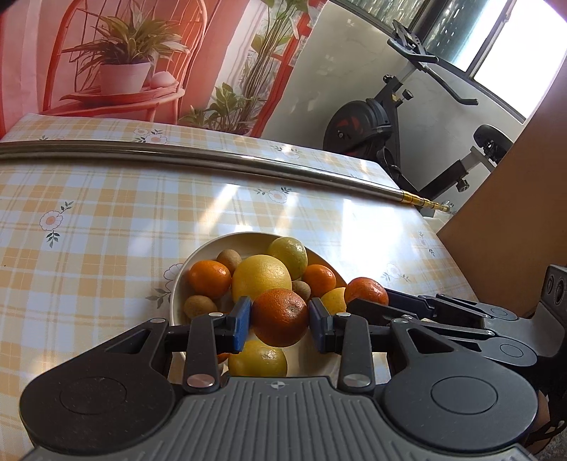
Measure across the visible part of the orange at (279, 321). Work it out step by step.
Real span ≈ 3.2 cm
Edge pixels: (279, 288), (279, 347)
Apparent span = 347 - 288 = 59 px
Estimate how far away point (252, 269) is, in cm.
22.4
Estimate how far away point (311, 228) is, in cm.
38.4
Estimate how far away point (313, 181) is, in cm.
45.3
